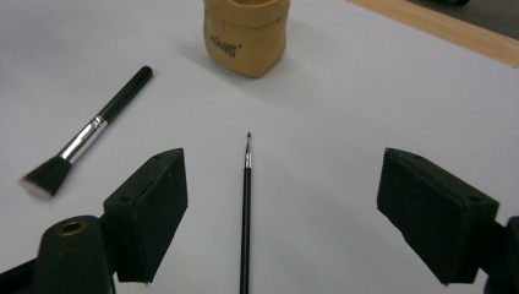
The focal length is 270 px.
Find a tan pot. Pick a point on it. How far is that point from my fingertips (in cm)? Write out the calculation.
Where the fingertips would meet: pixel (280, 162), depth ≈ 11.2 cm
Tan pot: pixel (244, 22), depth ≈ 22.1 cm
Forward = object depth - fingertip depth = 22.1 - 11.2 = 10.9 cm
Right of the fingertips ≈ -2.1 cm
Down from the fingertips ≈ -11.0 cm
Distance = sqrt(forward^2 + right^2 + down^2) = sqrt(10.9^2 + (-2.1)^2 + (-11.0)^2) = 15.6 cm
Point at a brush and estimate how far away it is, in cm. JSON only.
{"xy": [42, 181], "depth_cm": 19.6}
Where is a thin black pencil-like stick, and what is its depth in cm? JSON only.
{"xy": [247, 170], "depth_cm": 21.3}
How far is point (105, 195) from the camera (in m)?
0.203
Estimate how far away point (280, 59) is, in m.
0.289
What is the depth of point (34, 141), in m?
0.228
